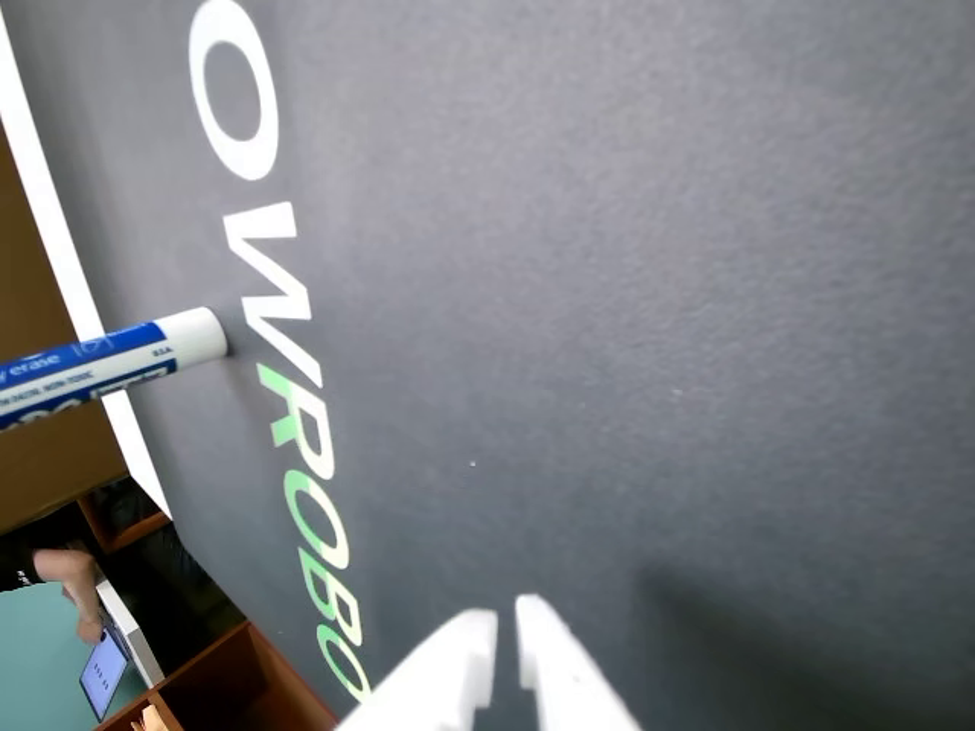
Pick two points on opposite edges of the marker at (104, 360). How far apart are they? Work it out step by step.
Real span ~ 1.6 cm
Opposite edges: (97, 338), (115, 390)
Span in the image = sqrt((115 - 97)**2 + (390 - 338)**2) = 55 px
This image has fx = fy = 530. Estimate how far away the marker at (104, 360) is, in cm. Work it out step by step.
Distance = focal length * real span / span in the image = 530 * 1.6 / 55 = 15.4 cm
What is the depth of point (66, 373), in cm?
15.0
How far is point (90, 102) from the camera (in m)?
0.187
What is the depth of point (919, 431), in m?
0.060
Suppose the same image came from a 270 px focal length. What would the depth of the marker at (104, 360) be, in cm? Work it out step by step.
Distance = focal length * real span / span in the image = 270 * 1.6 / 55 = 7.9 cm
